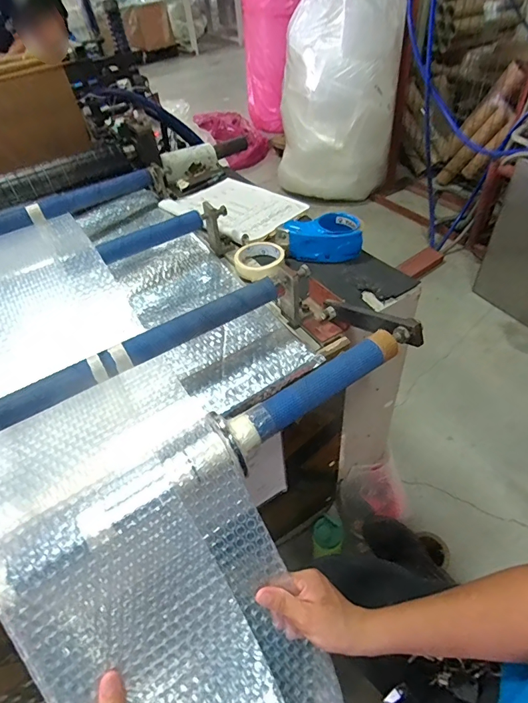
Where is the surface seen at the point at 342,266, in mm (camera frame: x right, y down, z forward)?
(145, -159, 754)

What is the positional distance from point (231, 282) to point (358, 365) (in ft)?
1.123

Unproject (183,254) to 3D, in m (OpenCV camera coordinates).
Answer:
(-0.160, -0.195, 0.810)

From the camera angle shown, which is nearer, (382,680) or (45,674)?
(45,674)

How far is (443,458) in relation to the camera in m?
1.277

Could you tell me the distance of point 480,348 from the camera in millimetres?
1533

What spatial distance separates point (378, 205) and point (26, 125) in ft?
6.240

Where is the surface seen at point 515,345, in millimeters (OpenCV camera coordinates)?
(965, -22, 1552)

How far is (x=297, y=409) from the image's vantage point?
43.9 cm

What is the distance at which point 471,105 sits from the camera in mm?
2180

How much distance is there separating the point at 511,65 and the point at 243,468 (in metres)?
2.650

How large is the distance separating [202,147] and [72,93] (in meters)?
0.322

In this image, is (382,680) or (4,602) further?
(382,680)

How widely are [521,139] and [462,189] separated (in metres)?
1.099

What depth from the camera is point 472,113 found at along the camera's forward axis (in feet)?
7.111

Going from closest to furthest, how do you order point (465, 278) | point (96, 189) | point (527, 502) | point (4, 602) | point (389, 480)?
point (4, 602), point (96, 189), point (389, 480), point (527, 502), point (465, 278)

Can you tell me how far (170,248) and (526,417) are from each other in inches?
49.61

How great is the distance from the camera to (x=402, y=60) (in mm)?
2053

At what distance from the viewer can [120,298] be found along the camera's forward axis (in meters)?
0.613

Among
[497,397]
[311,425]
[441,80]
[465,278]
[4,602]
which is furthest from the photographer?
[441,80]

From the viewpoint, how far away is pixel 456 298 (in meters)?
1.799

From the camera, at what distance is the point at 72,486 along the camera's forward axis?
401 millimetres

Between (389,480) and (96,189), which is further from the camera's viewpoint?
(389,480)
